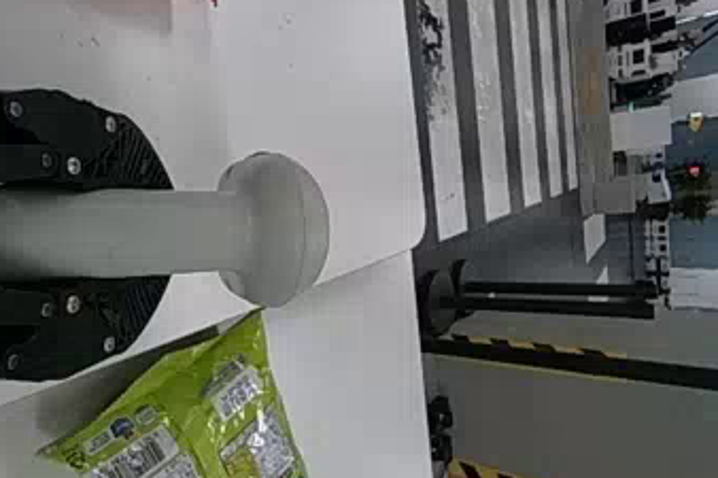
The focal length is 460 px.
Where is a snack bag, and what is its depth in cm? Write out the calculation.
Position in the image: (192, 432)
Edges: (64, 463), (282, 400)
Apparent span = √((282 - 64)² + (463 - 400)²) = 227 px
True span ≈ 15.7 cm
Distance = focal length · true span / apparent span = 460 · 15.7 / 227 = 31.8 cm
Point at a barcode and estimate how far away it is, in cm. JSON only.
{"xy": [236, 396], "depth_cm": 32.5}
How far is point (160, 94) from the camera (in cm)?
27.9
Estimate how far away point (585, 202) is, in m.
5.66
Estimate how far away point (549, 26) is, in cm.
457.2
